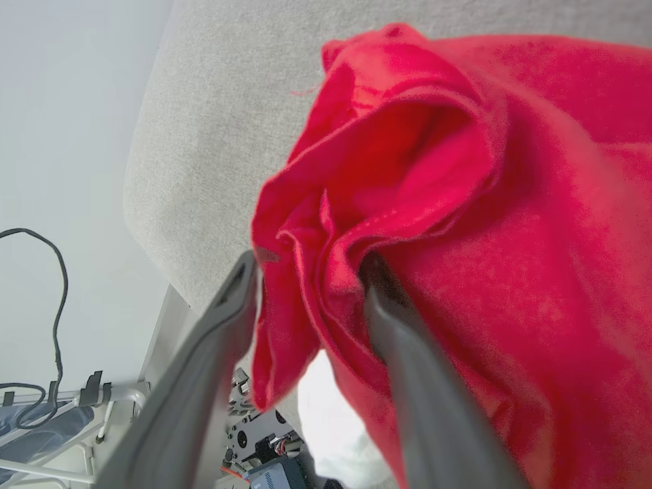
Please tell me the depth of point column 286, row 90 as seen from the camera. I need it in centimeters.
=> 21.2 cm
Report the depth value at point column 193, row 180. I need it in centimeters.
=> 28.9 cm
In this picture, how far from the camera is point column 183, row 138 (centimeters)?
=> 31.3 cm
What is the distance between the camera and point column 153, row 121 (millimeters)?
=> 391 mm
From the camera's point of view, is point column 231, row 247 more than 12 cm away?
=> Yes
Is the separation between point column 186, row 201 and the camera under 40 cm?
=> Yes
